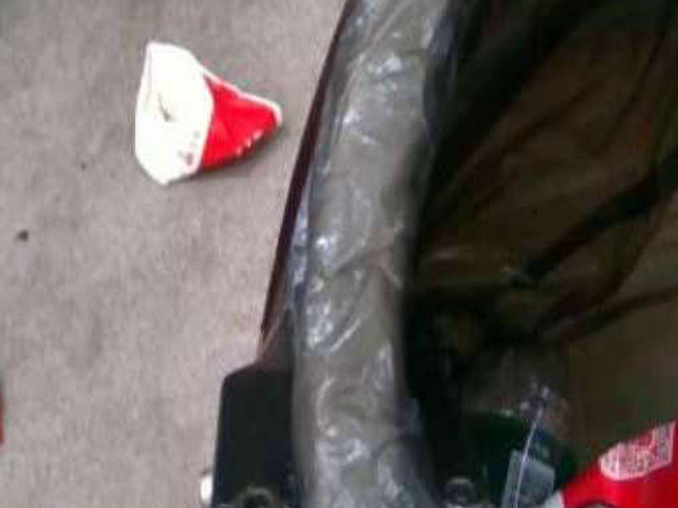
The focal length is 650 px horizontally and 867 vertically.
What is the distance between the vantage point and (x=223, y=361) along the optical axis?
57.1 cm

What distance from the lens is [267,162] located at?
0.678 metres

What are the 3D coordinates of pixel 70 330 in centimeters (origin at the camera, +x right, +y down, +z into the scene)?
(-25.3, 5.4, 58.9)

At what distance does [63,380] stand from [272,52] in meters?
0.367

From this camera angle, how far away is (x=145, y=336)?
58.5 cm

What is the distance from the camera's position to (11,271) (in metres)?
0.619

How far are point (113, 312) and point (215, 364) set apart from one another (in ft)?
0.371

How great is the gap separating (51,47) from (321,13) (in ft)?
1.091

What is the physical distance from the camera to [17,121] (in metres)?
0.720

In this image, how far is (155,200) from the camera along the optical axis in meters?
0.662

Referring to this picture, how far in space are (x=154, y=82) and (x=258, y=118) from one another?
11.2cm

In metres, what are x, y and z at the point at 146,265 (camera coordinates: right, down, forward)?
(-0.189, 0.009, 0.623)

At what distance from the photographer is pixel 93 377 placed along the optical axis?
56.5 cm

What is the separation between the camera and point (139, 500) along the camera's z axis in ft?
1.669

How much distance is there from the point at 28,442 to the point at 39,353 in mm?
70

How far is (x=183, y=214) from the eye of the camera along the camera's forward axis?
653 mm

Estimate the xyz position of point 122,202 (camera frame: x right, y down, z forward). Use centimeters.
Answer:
(-22.5, -4.1, 66.4)

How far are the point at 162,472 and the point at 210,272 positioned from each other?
0.519 ft
